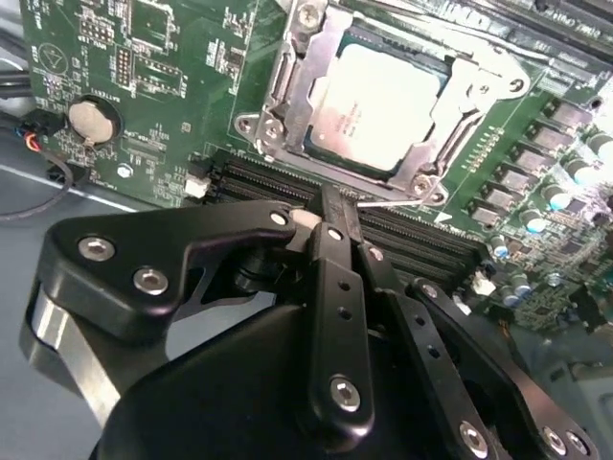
Does the thin metal lever @ column 393, row 201 appear deeper in the image than the cpu @ column 378, row 101?
Answer: yes
I want to know how far the cpu @ column 378, row 101 is from the thin metal lever @ column 393, row 201. Tell me briefly.
Answer: roughly 2.1 inches
For the log: distance between the point at column 443, row 276 and the coin battery @ column 92, row 119? Tell me briefly.
Answer: Roughly 7.5 inches in a straight line.
How far is the coin battery @ column 92, row 119 from me, looking through this camera? Tell me briefly.
Answer: About 6.7 inches.
